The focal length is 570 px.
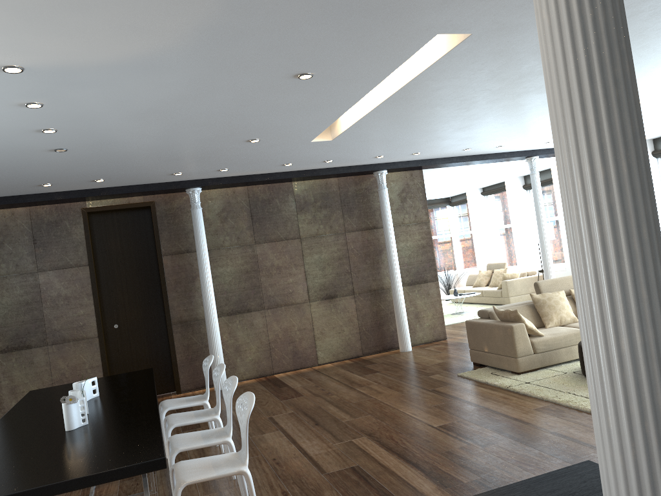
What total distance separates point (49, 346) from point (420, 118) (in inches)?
225

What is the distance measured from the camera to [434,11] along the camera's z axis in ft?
11.2

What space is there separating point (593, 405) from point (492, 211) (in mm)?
15419

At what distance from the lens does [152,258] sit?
8456 mm

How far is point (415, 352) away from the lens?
884 centimetres

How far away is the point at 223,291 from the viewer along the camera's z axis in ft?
28.0

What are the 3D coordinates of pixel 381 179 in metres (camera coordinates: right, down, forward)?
(0.81, -1.09, 9.13)

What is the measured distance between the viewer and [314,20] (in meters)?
3.30

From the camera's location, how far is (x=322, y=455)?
15.8 ft

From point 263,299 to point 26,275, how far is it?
326cm

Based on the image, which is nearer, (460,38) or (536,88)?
(460,38)

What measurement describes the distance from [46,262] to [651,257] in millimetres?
8084

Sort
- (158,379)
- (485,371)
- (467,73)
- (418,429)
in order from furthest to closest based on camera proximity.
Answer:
(158,379) → (485,371) → (418,429) → (467,73)

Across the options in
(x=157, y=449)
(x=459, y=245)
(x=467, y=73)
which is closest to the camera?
(x=157, y=449)

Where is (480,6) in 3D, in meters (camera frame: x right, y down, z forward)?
(0.90, -1.45, 3.44)

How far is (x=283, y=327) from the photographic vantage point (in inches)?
345

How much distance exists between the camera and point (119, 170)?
22.1ft

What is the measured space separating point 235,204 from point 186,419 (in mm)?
4353

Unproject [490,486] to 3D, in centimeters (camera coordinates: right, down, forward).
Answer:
(105, 156, 375)

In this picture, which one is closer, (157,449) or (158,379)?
(157,449)

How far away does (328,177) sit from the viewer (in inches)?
353

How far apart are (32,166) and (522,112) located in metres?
5.40

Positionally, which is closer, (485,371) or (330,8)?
(330,8)
